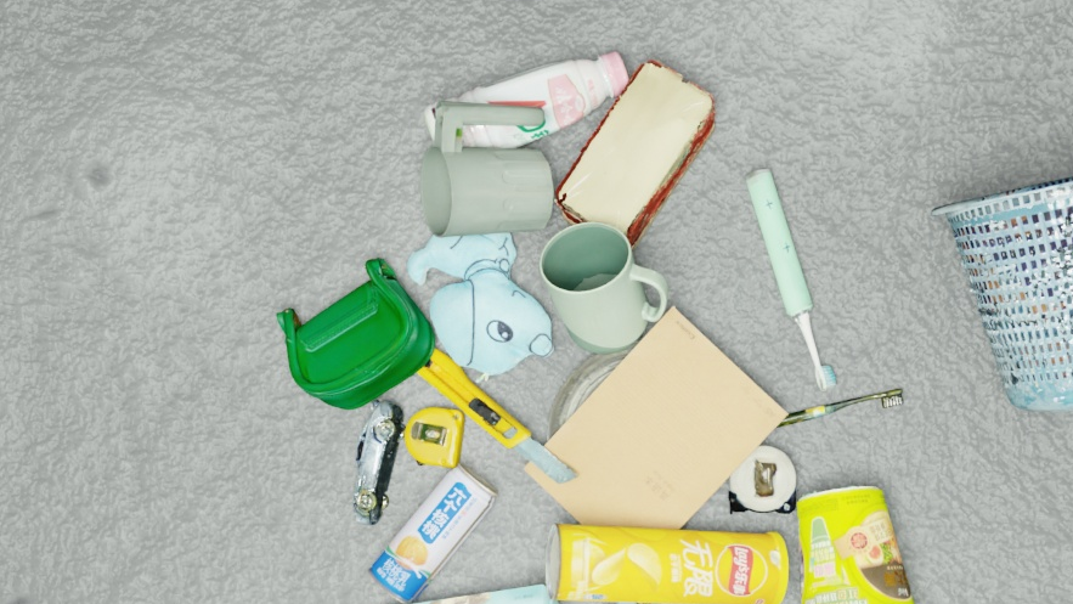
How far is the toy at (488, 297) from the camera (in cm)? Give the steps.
Edges: (438, 236), (501, 374)
Physical size ≈ 14.6 cm
Apparent size = √((501 − 438)² + (374 − 236)²) = 152 px
Focal length ≈ 1120 px
Depth = focal length × physical size / apparent size = 1120 × 14.6 / 152 = 107.6 cm
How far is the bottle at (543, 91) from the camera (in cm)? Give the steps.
Edges: (463, 128), (629, 75)
Physical size ≈ 16.8 cm
Apparent size = √((629 − 463)² + (128 − 75)²) = 174 px
Depth = focal length × physical size / apparent size = 1120 × 16.8 / 174 = 108.1 cm
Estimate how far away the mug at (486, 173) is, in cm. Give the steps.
Edges: (487, 103), (487, 234)
Physical size ≈ 12.1 cm
Apparent size = 234 − 103 = 131 px
Depth = focal length × physical size / apparent size = 1120 × 12.1 / 131 = 103.5 cm
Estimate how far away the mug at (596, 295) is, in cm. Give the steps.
Edges: (553, 236), (643, 335)
Physical size ≈ 12.3 cm
Apparent size = √((643 − 553)² + (335 − 236)²) = 134 px
Depth = focal length × physical size / apparent size = 1120 × 12.3 / 134 = 102.8 cm
